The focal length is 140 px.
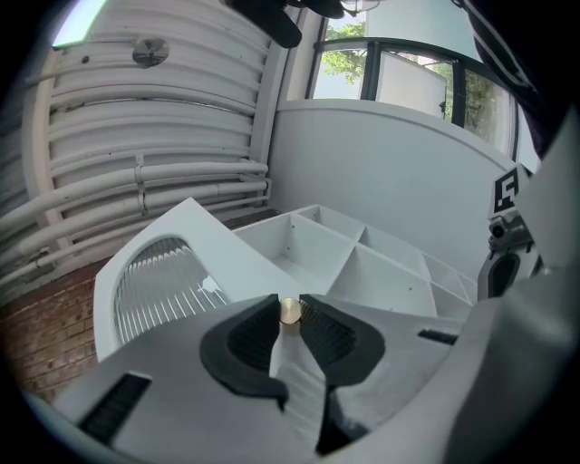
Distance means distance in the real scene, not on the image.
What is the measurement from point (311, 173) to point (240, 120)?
92.0 cm

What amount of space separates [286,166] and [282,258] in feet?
3.217

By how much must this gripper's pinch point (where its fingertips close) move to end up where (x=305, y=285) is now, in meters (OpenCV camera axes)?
(0.067, 0.197, 0.479)

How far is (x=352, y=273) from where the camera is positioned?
529mm

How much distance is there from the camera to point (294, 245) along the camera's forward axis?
683 millimetres

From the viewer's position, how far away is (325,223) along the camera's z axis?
85.2cm

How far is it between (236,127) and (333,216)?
1270mm

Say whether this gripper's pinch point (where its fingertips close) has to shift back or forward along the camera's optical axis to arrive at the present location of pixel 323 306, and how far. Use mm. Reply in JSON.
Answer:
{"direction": "back", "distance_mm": 25}

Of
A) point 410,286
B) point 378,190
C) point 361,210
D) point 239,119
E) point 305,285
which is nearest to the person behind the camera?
point 410,286

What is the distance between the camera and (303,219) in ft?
2.028

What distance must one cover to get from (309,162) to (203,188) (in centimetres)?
88.5

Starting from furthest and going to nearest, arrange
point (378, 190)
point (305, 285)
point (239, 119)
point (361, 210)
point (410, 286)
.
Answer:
1. point (239, 119)
2. point (361, 210)
3. point (378, 190)
4. point (305, 285)
5. point (410, 286)

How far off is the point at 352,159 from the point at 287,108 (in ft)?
2.699

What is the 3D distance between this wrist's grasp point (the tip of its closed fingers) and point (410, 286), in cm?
55.2

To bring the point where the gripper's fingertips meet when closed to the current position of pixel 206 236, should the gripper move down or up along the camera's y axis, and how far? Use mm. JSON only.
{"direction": "up", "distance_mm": 46}

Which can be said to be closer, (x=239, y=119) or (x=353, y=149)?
(x=353, y=149)

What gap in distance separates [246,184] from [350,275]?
1007mm

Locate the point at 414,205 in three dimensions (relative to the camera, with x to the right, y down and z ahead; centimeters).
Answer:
(86.8, -17.4, 74.6)

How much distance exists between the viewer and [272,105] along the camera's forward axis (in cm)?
107.5

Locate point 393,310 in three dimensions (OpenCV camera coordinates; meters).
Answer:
(0.440, 0.338, 0.446)

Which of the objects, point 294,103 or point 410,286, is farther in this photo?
point 294,103

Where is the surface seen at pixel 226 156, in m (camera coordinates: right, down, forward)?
(-0.635, -0.748, 1.212)

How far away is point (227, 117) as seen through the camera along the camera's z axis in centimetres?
101.7

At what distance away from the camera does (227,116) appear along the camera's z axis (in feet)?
3.326

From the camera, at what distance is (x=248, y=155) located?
1.384 metres

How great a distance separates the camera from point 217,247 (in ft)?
0.515
